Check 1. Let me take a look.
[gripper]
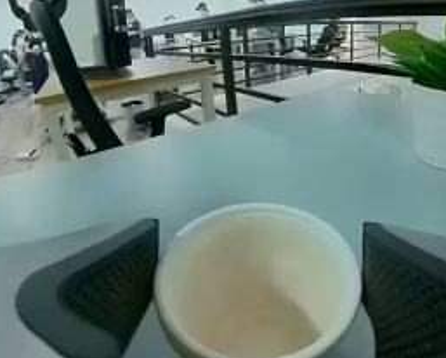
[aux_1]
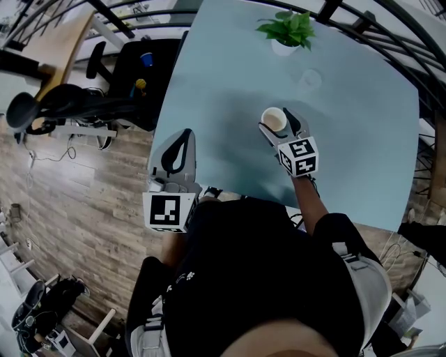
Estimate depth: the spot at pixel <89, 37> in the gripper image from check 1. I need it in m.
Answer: 0.990 meters.
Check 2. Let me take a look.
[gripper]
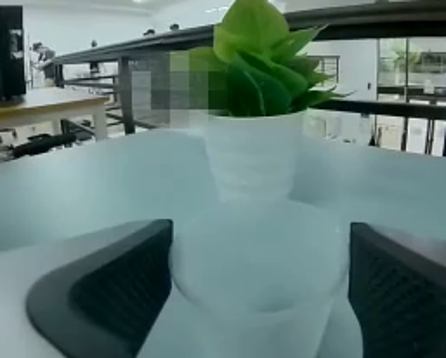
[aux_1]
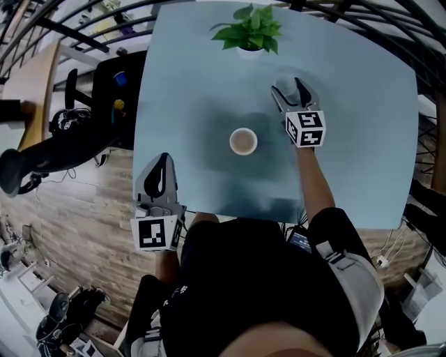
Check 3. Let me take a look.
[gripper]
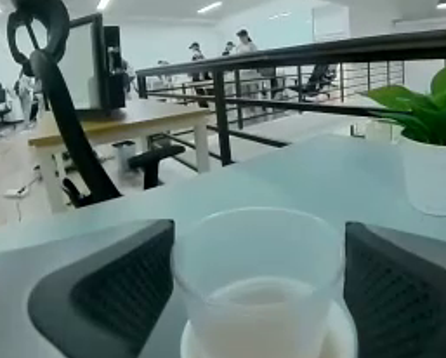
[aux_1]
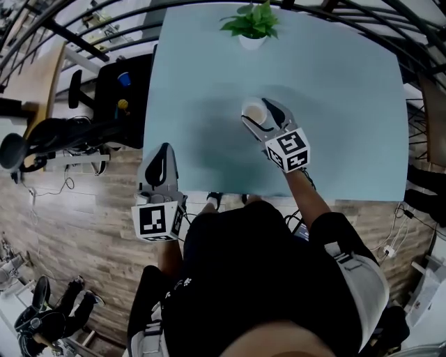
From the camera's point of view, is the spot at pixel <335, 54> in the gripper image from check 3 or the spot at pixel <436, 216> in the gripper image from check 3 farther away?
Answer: The spot at pixel <335, 54> in the gripper image from check 3.
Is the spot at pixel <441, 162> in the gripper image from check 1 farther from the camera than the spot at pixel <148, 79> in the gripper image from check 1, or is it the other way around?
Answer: The spot at pixel <148, 79> in the gripper image from check 1.
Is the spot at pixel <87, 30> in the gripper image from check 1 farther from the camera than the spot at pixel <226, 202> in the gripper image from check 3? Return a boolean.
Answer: True
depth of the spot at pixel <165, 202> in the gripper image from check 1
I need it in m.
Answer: 0.302 meters.
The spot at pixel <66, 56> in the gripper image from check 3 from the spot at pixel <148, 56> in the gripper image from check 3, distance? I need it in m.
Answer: 6.062 meters.
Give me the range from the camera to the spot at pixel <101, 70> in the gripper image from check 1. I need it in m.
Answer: 1.060 meters.
